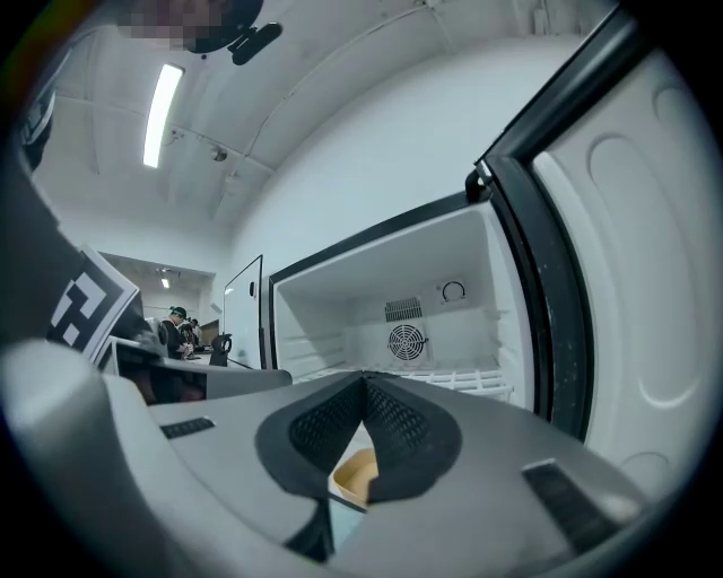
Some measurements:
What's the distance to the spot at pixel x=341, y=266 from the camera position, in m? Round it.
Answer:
0.26 m
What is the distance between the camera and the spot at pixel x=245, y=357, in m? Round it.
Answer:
1.19 m
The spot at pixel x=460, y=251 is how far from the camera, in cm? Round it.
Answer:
22 cm
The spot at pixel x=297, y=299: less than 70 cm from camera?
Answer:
yes
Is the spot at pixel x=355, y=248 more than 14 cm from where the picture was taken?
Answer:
yes
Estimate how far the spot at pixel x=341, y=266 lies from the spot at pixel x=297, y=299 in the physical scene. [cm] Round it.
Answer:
16 cm
